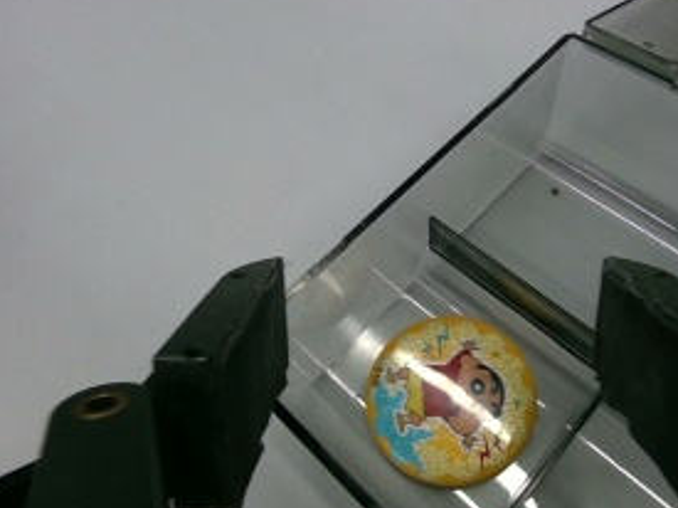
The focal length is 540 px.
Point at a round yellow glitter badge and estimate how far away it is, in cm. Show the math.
Pixel: (449, 395)
Endpoints: (413, 326), (488, 476)
Apparent size = sqrt((488 - 413)^2 + (476 - 326)^2) = 168 px
Real size: about 4.2 cm
Distance from the camera = focal length * real size / apparent size = 540 * 4.2 / 168 = 13.5 cm
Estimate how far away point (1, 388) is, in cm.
15.8
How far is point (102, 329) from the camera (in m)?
0.165
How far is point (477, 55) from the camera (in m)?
0.210
